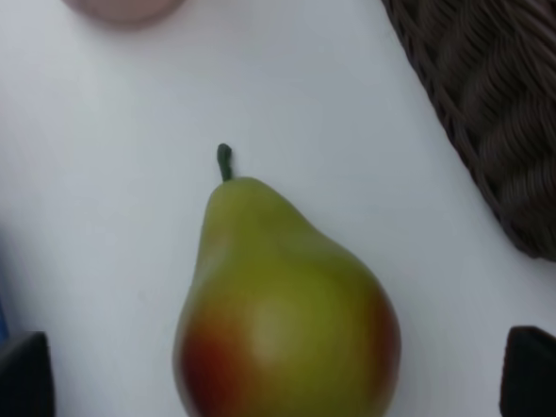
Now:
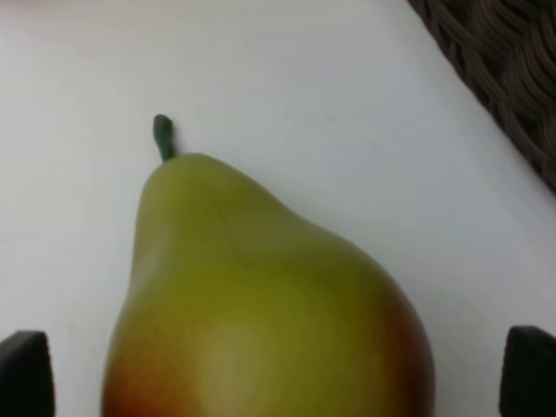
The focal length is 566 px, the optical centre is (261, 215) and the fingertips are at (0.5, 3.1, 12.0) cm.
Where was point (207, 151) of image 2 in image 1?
[257, 176]
